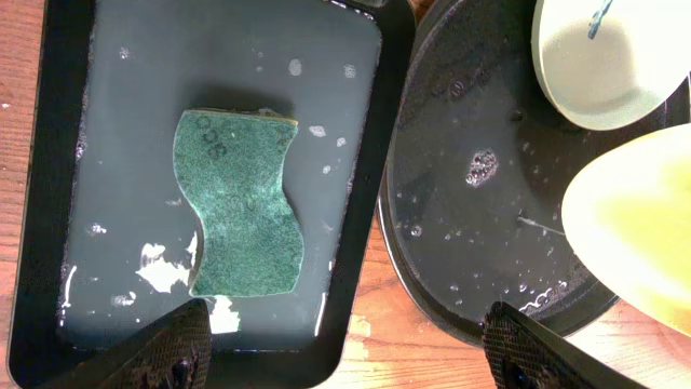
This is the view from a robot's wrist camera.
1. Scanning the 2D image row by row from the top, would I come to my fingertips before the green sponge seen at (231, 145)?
No.
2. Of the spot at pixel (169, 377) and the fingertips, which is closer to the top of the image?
The fingertips are nearer the top of the image than the spot at pixel (169, 377).
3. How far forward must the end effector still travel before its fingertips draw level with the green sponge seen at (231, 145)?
It's 5.1 inches.
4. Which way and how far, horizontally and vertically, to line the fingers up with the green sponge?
The move is 2.8 inches to the left and 0.3 inches up.
